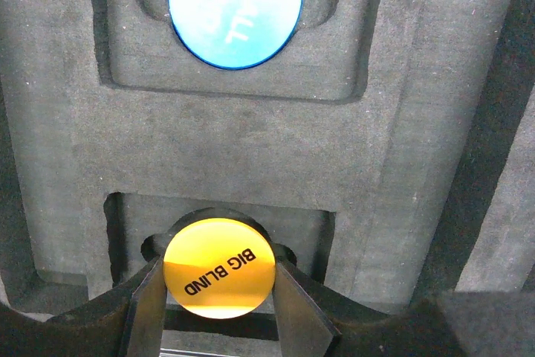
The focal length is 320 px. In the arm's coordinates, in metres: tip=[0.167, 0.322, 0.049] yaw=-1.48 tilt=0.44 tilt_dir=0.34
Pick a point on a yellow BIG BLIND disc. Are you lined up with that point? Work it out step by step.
Yellow BIG BLIND disc: at (218, 268)
Going straight down, the gripper lands at: (220, 262)
Gap right in the picture: about 0.002 m
Gap up in the picture: about 0.009 m
Picture right, in the arm's axes = (cos(yaw), sin(yaw)) = (cos(-1.48), sin(-1.48)) = (0.091, -0.996)
Picture up, in the arm's axes = (-sin(yaw), cos(yaw)) = (0.996, 0.091)
Move = gap right * picture right + gap up * picture up = 0.002 * (0.091, -0.996) + 0.009 * (0.996, 0.091) = (0.009, -0.001) m
Goal = tip + move = (0.167, 0.322) + (0.009, -0.001) = (0.176, 0.321) m
Distance to move = sqrt(0.009^2 + (-0.001)^2) = 0.009 m
Lined up (within 0.02 m)? 0.009 < 0.02, so yes
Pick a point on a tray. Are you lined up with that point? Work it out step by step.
Tray: at (202, 142)
Going straight down, the gripper lands at: (220, 262)
Gap right in the picture: about -0.005 m
Gap up in the picture: about 0.057 m
Picture right, in the arm's axes = (cos(yaw), sin(yaw)) = (cos(-1.48), sin(-1.48)) = (0.091, -0.996)
Picture up, in the arm's axes = (-sin(yaw), cos(yaw)) = (0.996, 0.091)
Move = gap right * picture right + gap up * picture up = -0.005 * (0.091, -0.996) + 0.057 * (0.996, 0.091) = (0.056, 0.010) m
Goal = tip + move = (0.167, 0.322) + (0.056, 0.010) = (0.223, 0.332) m
Distance to move = sqrt(0.056^2 + 0.010^2) = 0.057 m
Lined up (within 0.02 m)? 0.057 >= 0.02, so no
